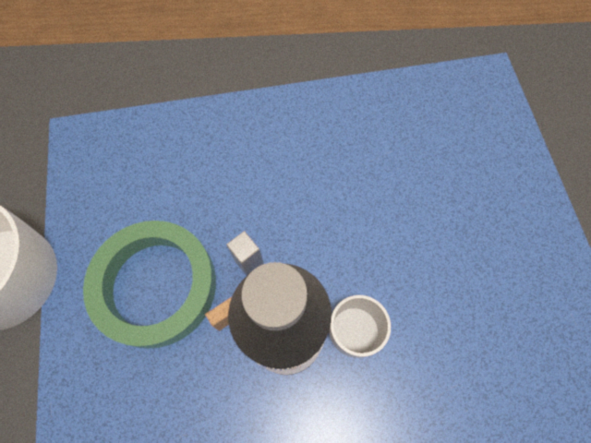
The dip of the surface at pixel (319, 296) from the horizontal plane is 65°.
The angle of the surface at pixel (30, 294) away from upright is 4°.
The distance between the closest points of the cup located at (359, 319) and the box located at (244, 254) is 3 in.
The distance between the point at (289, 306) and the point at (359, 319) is 7 in.
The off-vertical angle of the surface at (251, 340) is 25°.
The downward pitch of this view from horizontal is 69°.
